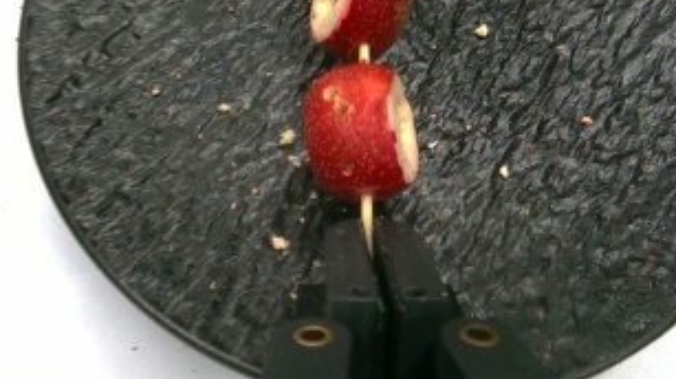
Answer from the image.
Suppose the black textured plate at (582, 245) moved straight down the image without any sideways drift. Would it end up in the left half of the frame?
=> No.
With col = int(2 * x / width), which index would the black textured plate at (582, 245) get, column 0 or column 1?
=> Column 1.
